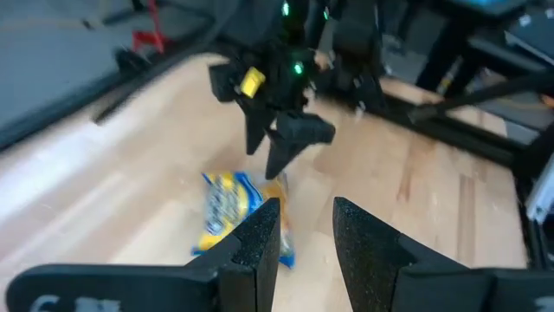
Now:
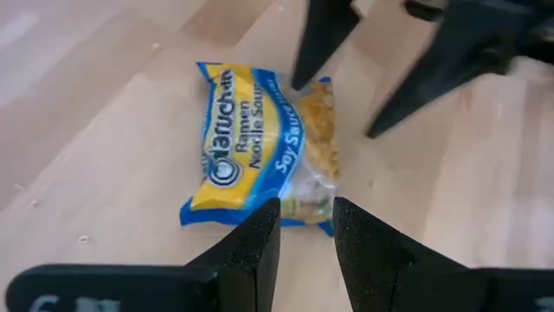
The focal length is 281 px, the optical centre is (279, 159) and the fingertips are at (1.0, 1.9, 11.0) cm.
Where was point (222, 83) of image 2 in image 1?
[215, 183]
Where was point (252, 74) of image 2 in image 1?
[232, 175]
